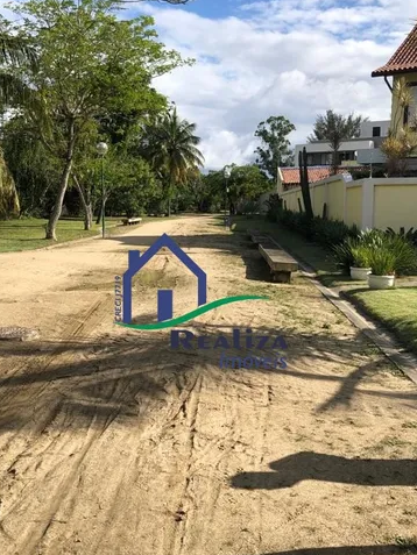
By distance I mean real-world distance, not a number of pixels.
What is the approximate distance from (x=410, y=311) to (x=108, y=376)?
502cm

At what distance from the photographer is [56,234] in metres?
23.5

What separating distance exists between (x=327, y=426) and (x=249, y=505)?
4.59 feet

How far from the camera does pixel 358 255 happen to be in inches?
480

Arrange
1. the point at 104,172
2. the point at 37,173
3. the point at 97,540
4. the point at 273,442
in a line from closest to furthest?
the point at 97,540 < the point at 273,442 < the point at 104,172 < the point at 37,173

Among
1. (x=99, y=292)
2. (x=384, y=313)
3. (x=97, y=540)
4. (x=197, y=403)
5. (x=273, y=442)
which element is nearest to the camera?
(x=97, y=540)

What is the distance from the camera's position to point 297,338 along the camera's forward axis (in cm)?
739

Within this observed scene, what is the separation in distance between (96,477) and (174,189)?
5127 centimetres

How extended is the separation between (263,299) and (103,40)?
1381 centimetres

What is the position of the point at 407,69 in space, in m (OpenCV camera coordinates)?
(6.75, -7.08, 20.63)

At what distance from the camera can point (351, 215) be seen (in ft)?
58.7

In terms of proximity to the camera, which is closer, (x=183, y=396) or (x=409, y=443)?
(x=409, y=443)

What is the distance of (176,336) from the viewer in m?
7.10

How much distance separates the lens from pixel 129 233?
2712 cm

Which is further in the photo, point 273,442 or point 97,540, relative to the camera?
point 273,442

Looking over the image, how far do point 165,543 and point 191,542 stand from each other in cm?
13

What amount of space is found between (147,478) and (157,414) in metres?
1.03

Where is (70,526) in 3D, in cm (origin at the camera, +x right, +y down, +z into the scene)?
(-73, 132, 308)

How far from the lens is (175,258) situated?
15.5 metres

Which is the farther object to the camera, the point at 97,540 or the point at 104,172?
the point at 104,172

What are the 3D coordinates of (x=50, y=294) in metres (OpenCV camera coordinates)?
(-2.59, 0.29, 9.73)

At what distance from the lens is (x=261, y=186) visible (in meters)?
63.3

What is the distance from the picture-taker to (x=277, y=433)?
14.4 feet
